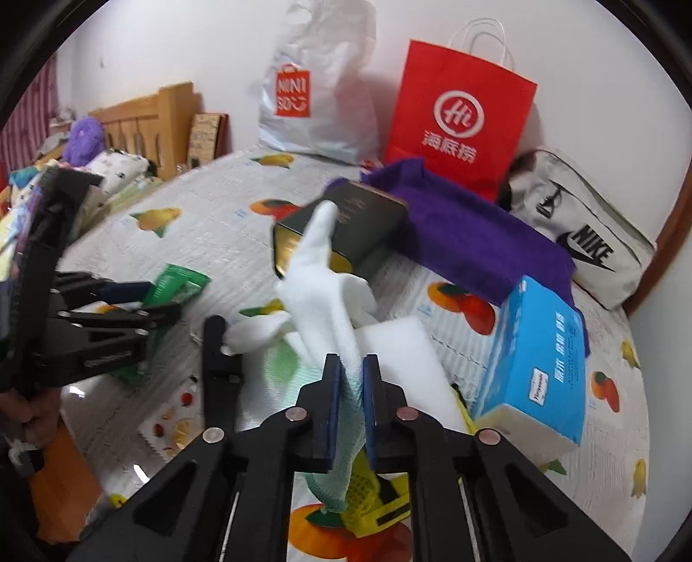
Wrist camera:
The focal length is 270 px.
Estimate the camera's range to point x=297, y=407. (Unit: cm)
8.5 centimetres
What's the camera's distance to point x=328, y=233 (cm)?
17.5 centimetres
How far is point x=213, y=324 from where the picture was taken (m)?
0.190 metres
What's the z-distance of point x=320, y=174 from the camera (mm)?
411 millimetres
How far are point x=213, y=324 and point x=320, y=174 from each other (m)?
0.319 metres
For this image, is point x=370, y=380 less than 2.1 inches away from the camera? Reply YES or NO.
NO
